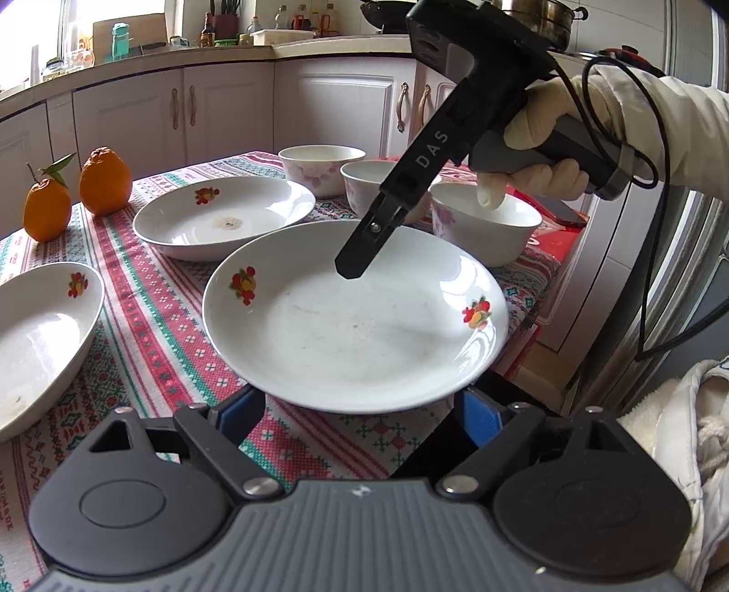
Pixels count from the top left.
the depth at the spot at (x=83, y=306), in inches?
7.7 inches

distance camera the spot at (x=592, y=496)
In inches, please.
1.9 inches

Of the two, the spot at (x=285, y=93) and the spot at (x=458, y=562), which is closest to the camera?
The spot at (x=458, y=562)

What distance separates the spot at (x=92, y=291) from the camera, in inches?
7.5 inches

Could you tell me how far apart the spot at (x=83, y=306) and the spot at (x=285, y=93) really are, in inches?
46.8 inches

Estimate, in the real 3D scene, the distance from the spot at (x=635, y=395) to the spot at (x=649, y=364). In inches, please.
3.0 inches

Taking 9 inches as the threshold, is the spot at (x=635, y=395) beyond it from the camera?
Yes

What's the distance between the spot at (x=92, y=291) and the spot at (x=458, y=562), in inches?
10.4 inches

